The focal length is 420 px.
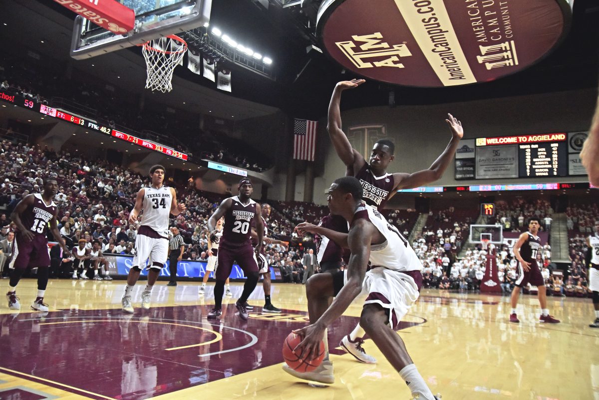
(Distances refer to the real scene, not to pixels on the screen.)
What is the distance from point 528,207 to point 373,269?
29971mm

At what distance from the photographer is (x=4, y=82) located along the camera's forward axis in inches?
762

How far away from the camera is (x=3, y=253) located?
1108 cm

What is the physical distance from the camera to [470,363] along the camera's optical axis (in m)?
3.70

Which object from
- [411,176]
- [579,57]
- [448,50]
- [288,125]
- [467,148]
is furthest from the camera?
[288,125]

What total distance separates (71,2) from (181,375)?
269 inches

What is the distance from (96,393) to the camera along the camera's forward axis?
2.29 metres

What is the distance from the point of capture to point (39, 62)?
80.4 ft

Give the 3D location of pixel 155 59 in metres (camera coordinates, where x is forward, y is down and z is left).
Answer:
(12.54, -4.22, 4.32)

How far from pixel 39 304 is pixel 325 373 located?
169 inches

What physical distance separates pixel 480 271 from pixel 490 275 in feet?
3.80

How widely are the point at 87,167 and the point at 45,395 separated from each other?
20.9 meters

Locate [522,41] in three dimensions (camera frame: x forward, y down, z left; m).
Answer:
(11.64, -4.42, -6.22)

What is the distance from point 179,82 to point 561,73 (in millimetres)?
24541

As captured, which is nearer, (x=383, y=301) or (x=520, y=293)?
(x=383, y=301)

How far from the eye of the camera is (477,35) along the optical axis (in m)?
11.5

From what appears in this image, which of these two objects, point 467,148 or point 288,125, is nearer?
point 467,148

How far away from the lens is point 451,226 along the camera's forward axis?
2959cm

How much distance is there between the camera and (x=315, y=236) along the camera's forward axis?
3.93 m

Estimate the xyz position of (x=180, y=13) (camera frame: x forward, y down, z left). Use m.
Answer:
(7.46, -3.33, 2.12)

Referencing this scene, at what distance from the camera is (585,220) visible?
25.8 m

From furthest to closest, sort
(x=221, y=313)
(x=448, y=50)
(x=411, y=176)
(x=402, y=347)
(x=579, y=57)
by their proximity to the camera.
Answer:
(x=579, y=57), (x=448, y=50), (x=221, y=313), (x=411, y=176), (x=402, y=347)

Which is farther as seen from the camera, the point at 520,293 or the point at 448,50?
the point at 520,293
